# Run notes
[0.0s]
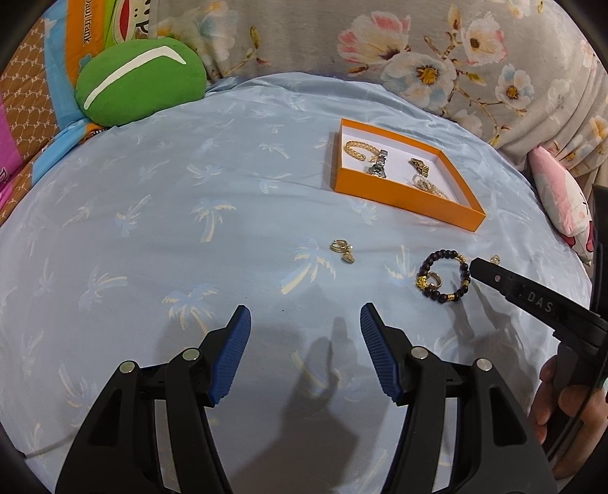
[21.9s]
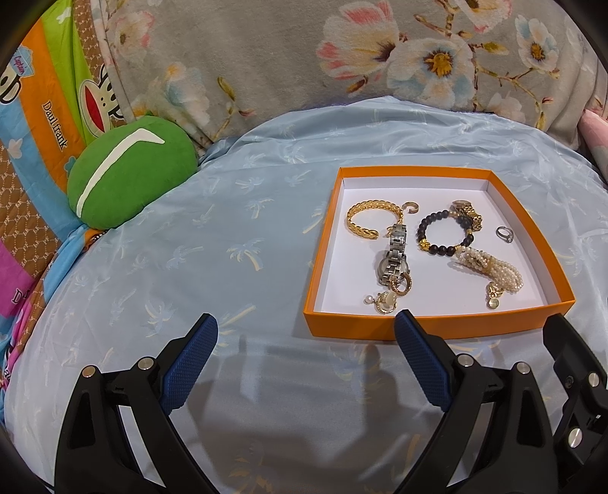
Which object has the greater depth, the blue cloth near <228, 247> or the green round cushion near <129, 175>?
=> The green round cushion
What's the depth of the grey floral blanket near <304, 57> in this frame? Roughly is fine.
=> Around 14 in
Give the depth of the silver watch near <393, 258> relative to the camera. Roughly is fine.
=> Around 7 in
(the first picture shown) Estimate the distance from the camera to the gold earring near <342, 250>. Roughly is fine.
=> Around 8 in
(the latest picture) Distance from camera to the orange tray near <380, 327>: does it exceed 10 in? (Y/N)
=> N
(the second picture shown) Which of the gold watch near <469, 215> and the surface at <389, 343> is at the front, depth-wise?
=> The surface at <389, 343>
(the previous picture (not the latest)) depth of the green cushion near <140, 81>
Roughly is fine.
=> Around 13 in
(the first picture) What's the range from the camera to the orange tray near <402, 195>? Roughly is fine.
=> Around 10 in
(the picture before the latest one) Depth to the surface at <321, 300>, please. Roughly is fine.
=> Around 6 in
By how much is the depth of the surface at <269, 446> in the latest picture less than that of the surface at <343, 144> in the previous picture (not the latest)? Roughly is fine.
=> 10 in
